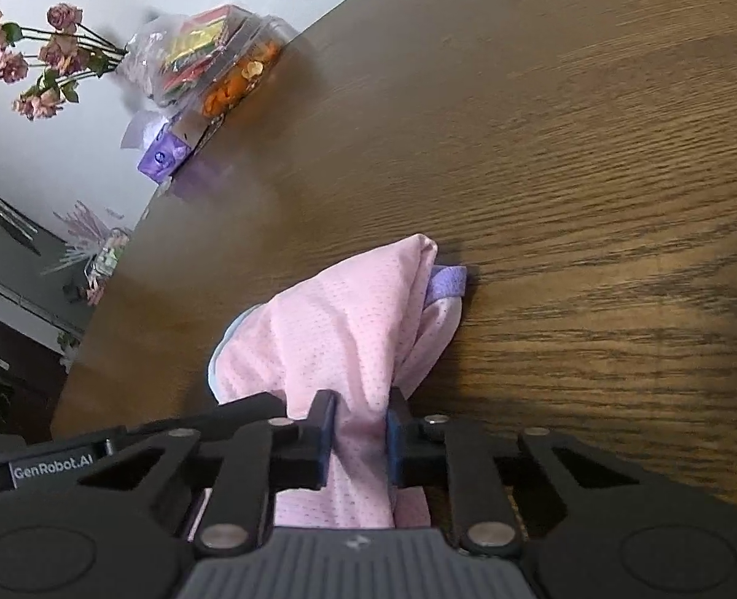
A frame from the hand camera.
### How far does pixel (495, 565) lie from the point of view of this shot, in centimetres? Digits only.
5.0

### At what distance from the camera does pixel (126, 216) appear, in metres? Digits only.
1.758

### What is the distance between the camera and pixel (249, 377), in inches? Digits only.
6.8

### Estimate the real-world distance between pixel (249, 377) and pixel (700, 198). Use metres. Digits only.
0.177

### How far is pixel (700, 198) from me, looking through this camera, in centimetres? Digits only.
11.8

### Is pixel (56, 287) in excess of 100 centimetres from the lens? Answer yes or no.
Yes

